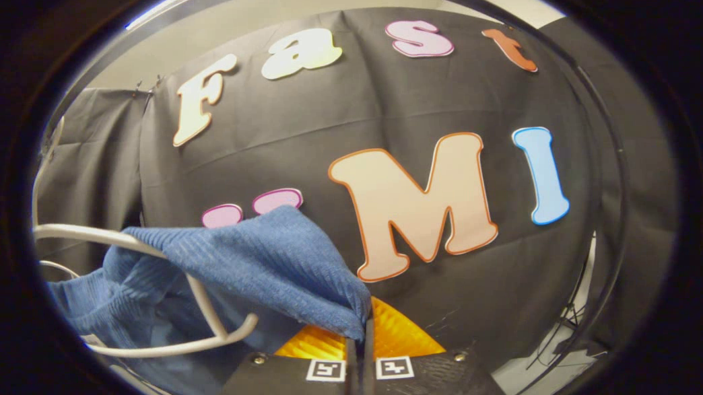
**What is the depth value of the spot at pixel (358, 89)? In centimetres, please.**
47 centimetres.

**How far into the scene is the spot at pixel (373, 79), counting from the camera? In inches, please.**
18 inches.

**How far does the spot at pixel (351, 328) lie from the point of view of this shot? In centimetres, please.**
9 centimetres.

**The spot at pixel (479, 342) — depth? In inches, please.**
16 inches.

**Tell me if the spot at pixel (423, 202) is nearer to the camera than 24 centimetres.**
No.

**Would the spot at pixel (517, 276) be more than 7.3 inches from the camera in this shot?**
Yes.

